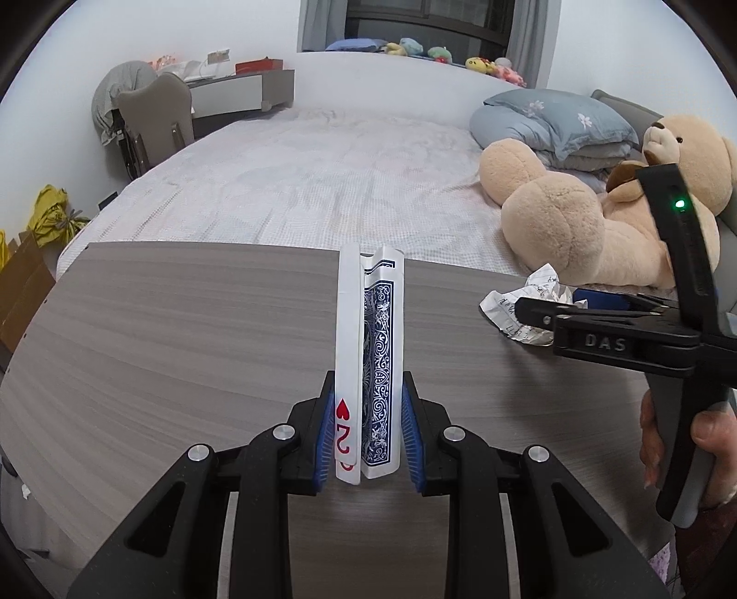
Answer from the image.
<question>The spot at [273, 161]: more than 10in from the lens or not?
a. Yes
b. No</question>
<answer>a</answer>
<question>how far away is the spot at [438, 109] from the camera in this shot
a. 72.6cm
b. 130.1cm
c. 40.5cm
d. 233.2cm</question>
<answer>b</answer>
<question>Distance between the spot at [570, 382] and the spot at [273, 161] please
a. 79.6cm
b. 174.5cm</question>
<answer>a</answer>
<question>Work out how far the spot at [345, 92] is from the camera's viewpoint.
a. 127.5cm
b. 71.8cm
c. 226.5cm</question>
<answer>a</answer>
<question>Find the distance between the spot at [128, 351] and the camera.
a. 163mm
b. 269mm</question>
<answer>a</answer>
